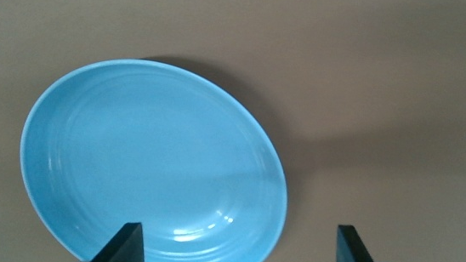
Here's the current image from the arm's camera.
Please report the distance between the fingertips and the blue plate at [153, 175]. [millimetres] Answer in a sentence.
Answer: I'd put it at 123mm.
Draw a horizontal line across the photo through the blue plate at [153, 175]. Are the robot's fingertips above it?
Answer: No.
